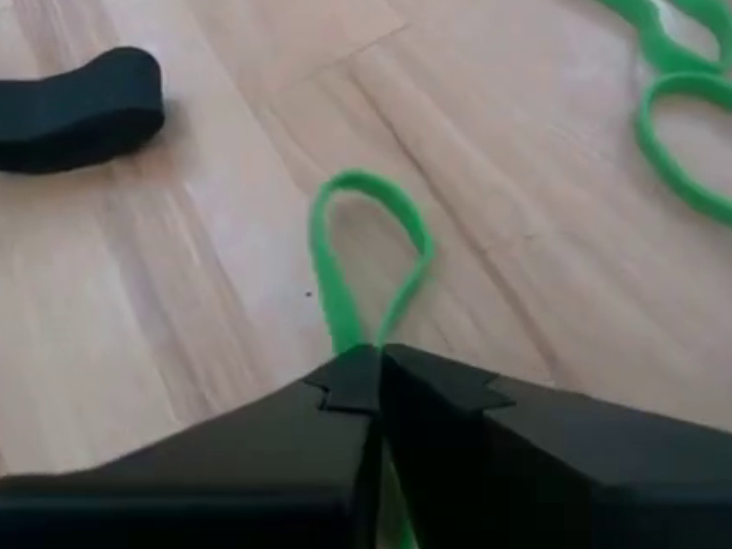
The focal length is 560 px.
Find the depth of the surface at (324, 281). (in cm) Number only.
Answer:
10
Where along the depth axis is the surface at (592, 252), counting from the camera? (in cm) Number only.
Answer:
10
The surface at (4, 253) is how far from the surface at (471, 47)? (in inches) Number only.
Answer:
4
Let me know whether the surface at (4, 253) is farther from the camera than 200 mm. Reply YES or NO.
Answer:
NO
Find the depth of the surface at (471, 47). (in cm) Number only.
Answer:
12
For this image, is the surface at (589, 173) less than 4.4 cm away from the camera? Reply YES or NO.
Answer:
NO
